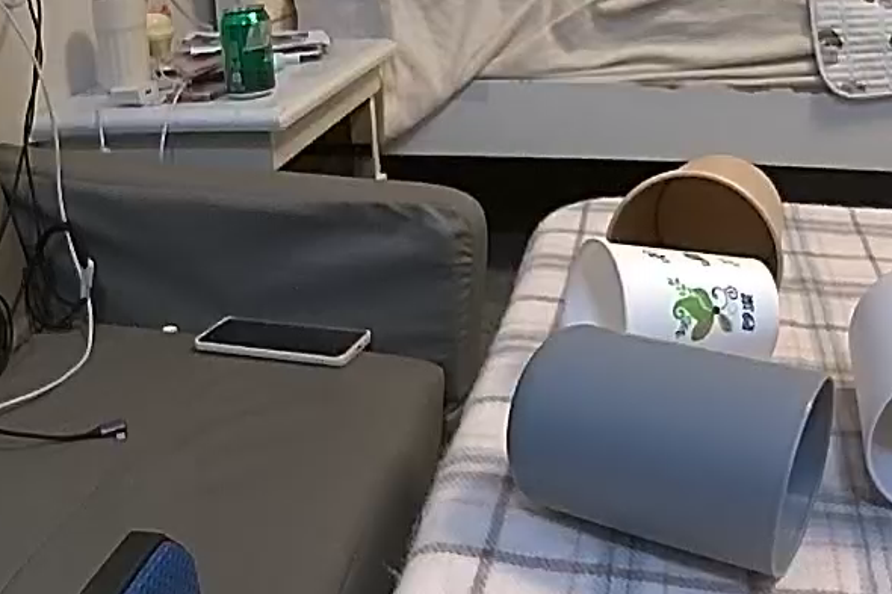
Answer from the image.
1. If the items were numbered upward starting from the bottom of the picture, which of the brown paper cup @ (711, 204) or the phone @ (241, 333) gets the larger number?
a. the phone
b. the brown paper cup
b
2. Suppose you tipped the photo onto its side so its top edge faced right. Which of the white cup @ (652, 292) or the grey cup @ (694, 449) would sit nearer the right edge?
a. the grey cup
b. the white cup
b
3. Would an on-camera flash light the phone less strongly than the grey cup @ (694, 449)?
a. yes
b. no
a
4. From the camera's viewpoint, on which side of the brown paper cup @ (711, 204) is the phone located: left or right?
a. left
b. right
a
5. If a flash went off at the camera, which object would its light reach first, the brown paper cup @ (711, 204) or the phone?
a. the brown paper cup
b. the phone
a
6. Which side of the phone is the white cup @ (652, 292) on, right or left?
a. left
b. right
b
